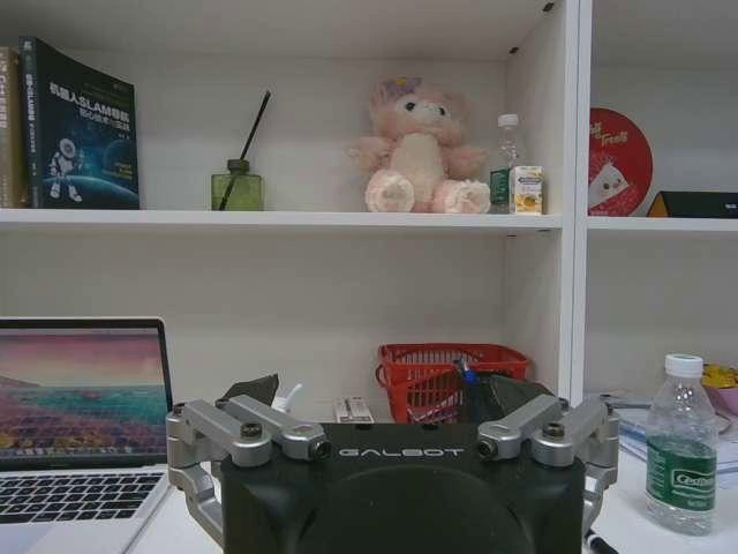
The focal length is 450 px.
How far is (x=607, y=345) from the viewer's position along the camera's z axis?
90.9cm

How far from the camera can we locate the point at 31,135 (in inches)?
25.76

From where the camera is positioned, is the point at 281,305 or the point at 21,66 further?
the point at 281,305

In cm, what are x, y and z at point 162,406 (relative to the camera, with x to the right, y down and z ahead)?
(-24.6, 15.4, 54.7)

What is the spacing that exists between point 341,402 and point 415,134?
0.486m

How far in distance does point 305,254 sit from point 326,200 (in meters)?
0.112

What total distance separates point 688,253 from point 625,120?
0.313 meters

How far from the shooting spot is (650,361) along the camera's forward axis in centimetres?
91.5

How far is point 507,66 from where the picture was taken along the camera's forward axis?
0.861m

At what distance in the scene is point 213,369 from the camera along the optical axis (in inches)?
34.17

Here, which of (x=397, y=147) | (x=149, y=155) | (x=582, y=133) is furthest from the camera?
(x=149, y=155)

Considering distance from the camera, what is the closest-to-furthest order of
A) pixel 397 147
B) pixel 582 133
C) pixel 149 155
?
pixel 582 133
pixel 397 147
pixel 149 155

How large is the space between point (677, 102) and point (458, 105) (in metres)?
0.462

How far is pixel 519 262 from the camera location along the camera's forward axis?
811 mm

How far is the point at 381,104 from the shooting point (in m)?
0.799

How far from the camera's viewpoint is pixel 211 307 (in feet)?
2.833

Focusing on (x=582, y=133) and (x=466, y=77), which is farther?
(x=466, y=77)

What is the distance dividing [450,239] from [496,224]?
238 mm

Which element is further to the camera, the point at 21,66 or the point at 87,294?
the point at 87,294

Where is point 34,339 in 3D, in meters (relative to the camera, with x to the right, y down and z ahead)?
(-0.375, 0.068, 0.509)

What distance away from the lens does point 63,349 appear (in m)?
0.515

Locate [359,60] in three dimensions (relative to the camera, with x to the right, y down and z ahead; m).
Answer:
(-0.009, -0.419, 0.856)

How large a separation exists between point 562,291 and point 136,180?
0.755 metres
